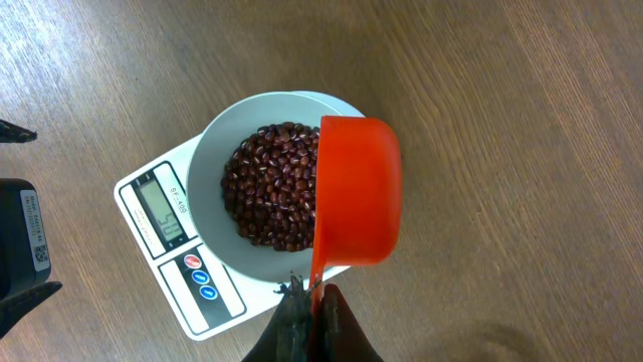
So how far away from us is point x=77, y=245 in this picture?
12 inches
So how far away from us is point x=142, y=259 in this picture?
12 inches
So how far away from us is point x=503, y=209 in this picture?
11 inches
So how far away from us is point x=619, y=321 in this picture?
11 inches
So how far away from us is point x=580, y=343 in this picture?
11 inches
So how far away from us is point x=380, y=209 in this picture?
4 inches
